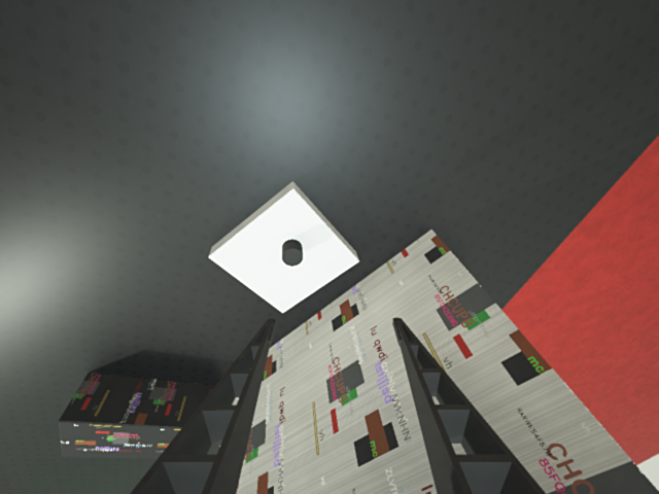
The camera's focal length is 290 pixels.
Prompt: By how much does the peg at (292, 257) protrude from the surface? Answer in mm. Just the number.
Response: 11

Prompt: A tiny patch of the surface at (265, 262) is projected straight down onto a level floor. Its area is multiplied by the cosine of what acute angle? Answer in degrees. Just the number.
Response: 0

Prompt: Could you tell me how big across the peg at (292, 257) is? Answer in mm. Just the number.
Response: 13

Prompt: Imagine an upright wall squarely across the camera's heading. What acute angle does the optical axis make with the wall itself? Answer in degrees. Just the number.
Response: 34

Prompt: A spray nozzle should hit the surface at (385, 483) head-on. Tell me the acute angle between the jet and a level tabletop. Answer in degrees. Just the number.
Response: 0

